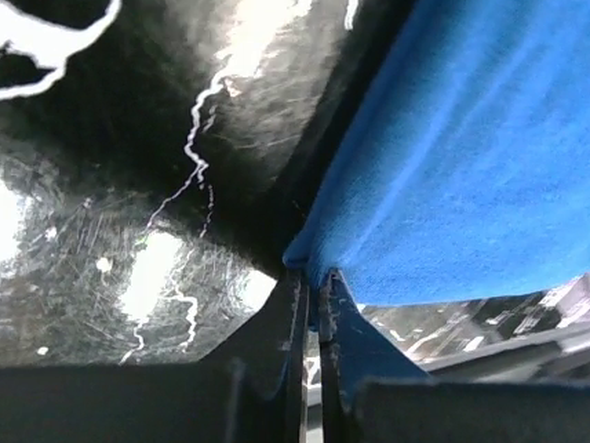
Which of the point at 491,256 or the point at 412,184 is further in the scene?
the point at 491,256

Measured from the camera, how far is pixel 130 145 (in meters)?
0.10

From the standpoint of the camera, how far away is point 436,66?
4.14 inches

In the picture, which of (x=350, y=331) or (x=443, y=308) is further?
(x=443, y=308)

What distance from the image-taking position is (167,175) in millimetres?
105

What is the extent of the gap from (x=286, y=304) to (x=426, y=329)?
5.27 inches

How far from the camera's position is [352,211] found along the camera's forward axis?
0.416ft

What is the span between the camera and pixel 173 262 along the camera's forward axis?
12.4cm

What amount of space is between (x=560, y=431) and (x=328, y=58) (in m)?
0.08

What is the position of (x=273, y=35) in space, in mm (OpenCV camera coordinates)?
(-4, -32, 92)

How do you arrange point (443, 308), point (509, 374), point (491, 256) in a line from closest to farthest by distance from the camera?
point (491, 256)
point (443, 308)
point (509, 374)

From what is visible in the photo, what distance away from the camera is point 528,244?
189 millimetres

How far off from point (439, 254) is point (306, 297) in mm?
59

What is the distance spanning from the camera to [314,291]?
130mm

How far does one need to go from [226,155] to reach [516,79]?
0.07m

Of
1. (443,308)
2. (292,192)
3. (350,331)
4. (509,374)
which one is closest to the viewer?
(350,331)

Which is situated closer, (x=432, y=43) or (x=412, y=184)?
(x=432, y=43)

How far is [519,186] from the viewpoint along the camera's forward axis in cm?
15.4

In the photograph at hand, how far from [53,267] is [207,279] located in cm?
3.7

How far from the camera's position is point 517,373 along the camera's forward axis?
1.247ft

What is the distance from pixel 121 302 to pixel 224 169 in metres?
0.04

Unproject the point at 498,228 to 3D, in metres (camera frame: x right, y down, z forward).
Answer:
(0.065, 0.002, 0.169)

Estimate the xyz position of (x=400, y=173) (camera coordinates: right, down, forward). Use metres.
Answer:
(0.024, -0.011, 0.122)
